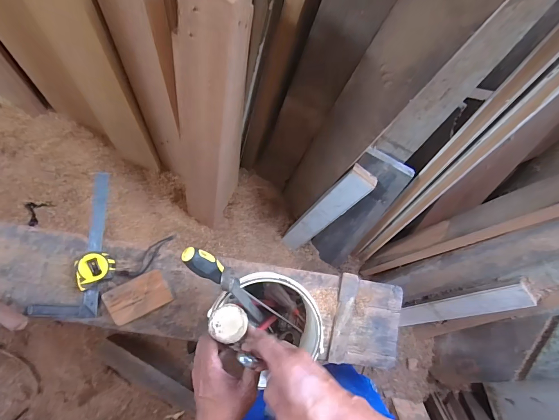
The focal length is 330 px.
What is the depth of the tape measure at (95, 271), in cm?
65.5
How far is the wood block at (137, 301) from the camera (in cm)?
66.8
